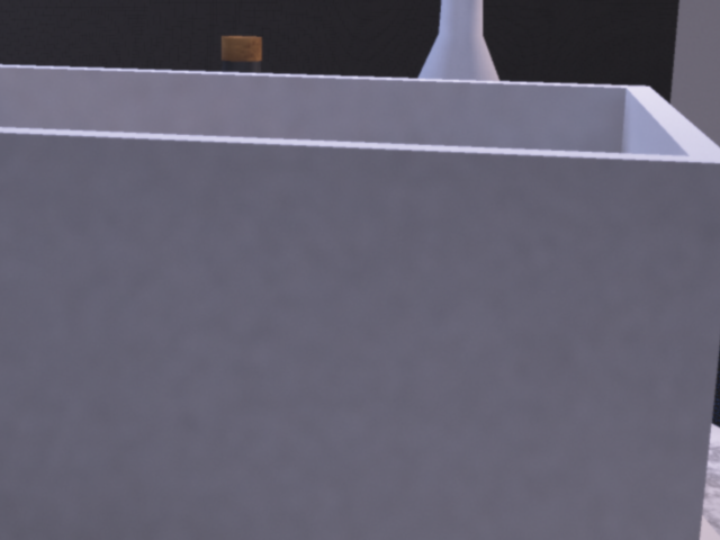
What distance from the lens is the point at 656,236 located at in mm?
397

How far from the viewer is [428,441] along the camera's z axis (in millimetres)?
424

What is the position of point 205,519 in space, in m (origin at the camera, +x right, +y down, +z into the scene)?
(-0.057, 0.092, 0.443)

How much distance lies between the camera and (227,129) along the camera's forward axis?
70.2 cm

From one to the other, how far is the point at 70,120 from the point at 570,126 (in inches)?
11.58

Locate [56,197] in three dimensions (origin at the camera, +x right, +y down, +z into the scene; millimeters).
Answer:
(-107, -26, 422)

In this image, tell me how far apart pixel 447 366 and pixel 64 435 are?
145mm

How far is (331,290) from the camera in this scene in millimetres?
416

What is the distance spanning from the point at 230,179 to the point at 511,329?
109 millimetres

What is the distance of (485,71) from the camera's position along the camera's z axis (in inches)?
34.60

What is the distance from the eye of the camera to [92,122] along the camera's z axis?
0.712 m

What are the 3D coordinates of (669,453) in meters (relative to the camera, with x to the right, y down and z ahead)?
(0.106, 0.063, 0.413)

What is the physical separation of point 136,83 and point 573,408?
387 millimetres

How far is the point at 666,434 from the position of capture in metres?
0.412

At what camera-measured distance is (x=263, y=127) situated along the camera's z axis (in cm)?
69.8

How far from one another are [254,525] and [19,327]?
0.113 m

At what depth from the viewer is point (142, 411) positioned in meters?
0.436
